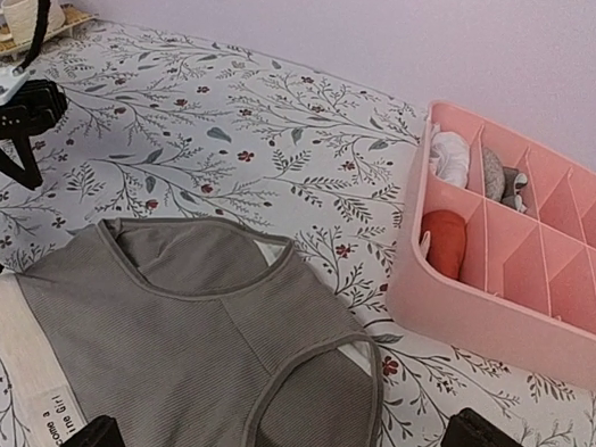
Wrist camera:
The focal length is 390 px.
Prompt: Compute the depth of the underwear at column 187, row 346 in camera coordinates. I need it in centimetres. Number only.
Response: 25.1

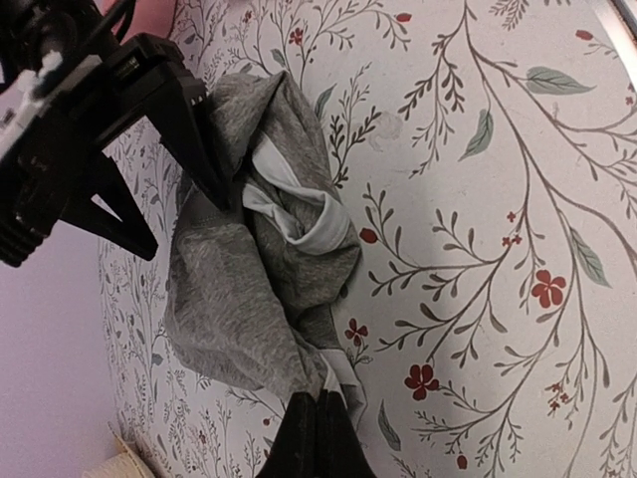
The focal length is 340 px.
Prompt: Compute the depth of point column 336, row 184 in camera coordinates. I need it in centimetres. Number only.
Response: 19.8

